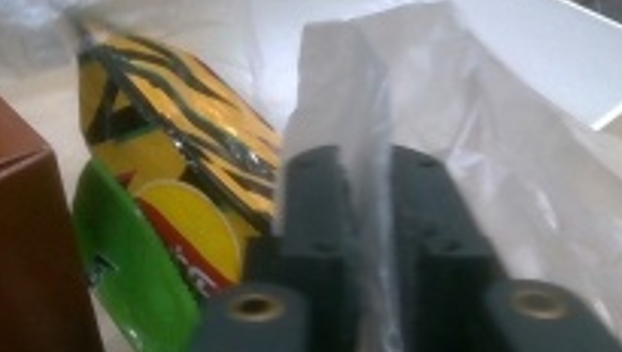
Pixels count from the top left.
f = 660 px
closer one (the spot at pixel (107, 223), the spot at pixel (389, 262)) = spot at pixel (389, 262)
depth order the spot at pixel (371, 229) vs the spot at pixel (204, 159) - farther = spot at pixel (204, 159)
the spot at pixel (371, 229)–the spot at pixel (107, 223) distance (cm) = 14
the spot at pixel (435, 314) depth (cm) = 8
distance from camera to the spot at pixel (4, 44) (cm) = 20
the spot at pixel (74, 241) distance from viewpoint (cm) = 19
the spot at pixel (4, 44) ↔ the spot at pixel (435, 314) distance (cm) = 17
